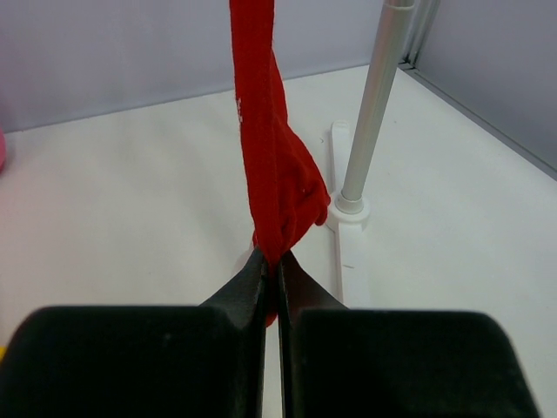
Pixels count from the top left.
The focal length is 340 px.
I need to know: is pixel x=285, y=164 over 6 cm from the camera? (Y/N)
Y
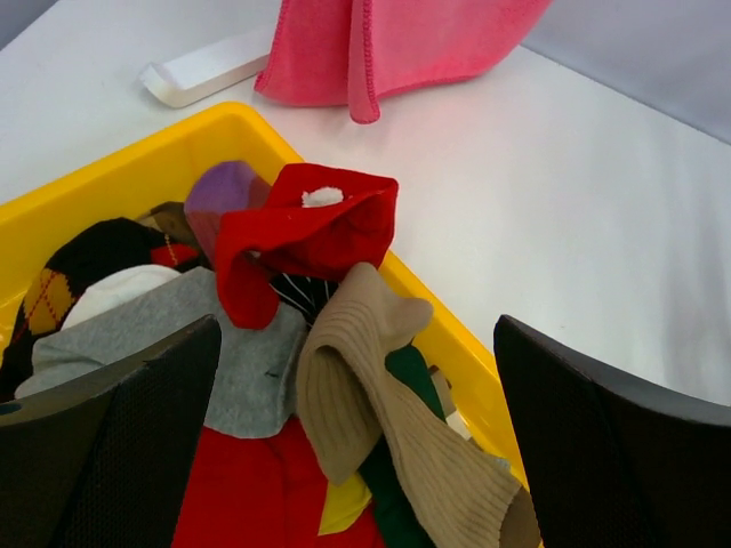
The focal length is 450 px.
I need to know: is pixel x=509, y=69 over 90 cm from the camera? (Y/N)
N
